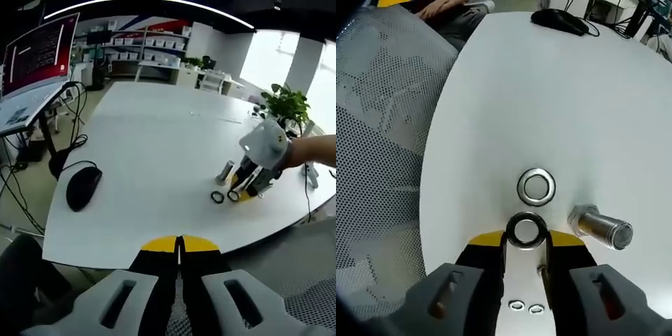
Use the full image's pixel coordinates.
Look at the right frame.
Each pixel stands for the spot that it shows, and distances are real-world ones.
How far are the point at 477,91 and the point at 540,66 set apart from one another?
0.091 metres

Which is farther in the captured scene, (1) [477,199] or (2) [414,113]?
(2) [414,113]

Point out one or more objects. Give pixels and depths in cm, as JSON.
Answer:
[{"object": "stud", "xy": [601, 227], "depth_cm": 7.6}]

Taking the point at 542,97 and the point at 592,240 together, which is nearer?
the point at 592,240

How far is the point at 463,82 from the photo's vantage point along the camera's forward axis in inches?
6.70

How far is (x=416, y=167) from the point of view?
0.614ft

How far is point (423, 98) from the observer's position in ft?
0.576

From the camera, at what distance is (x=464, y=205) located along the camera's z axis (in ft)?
0.475

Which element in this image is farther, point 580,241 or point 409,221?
point 409,221

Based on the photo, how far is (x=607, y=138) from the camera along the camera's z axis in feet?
0.441

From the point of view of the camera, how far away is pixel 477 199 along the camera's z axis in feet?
0.472

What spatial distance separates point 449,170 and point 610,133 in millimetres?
186

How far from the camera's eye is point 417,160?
187 mm

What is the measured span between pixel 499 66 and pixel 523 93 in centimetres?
6.1

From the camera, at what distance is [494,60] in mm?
171

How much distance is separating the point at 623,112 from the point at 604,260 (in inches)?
7.36

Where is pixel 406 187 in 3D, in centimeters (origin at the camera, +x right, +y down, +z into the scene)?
(-13.7, 2.6, 17.3)

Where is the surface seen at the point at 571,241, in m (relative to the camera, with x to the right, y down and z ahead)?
(0.045, 0.051, 0.085)
